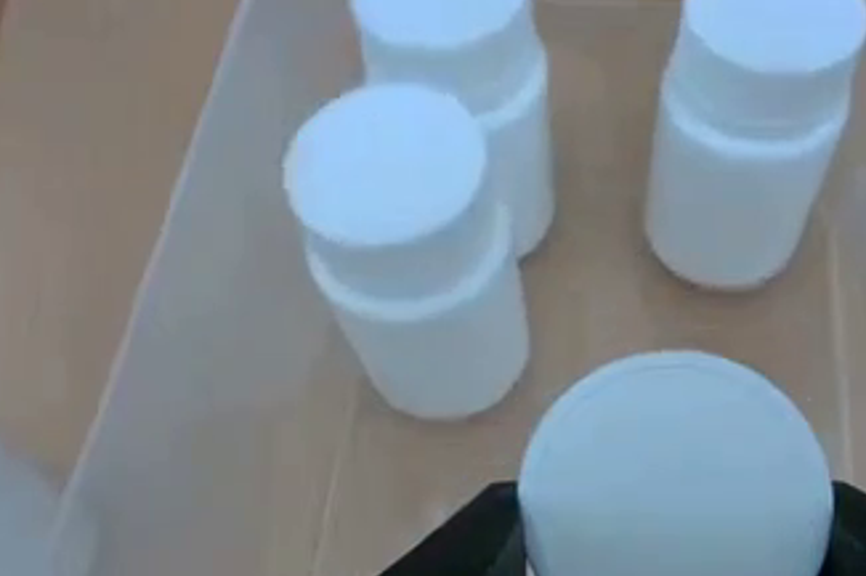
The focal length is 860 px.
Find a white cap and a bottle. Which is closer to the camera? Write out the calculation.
White cap: at (673, 484), depth ≈ 9.4 cm
Bottle: at (755, 88), depth ≈ 16.3 cm
Compare the depths: 9.4 < 16.3
Answer: white cap
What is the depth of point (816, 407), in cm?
20.8
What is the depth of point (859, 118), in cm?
25.2
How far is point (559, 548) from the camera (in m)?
0.095
